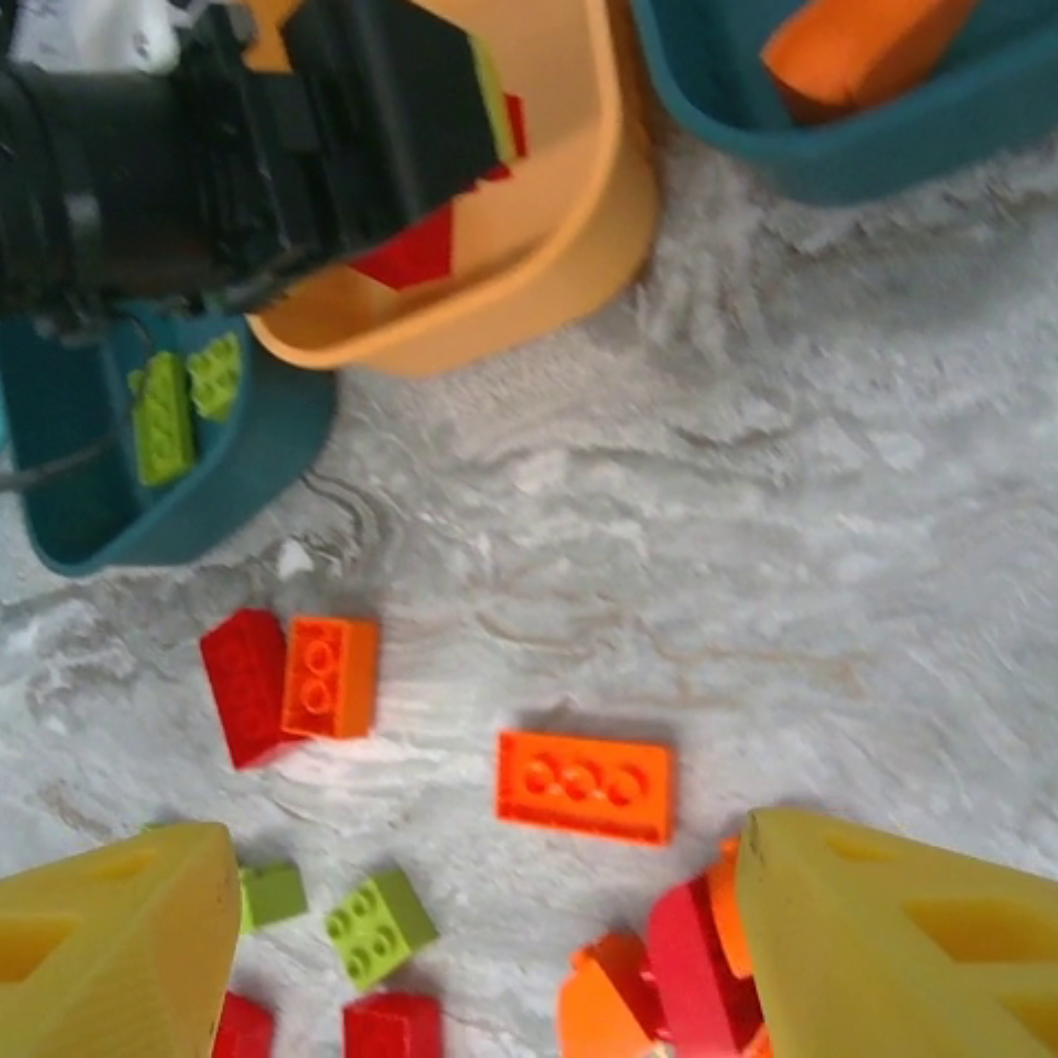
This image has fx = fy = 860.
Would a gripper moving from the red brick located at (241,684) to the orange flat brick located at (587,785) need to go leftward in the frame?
no
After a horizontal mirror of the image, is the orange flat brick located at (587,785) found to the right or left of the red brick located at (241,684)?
left
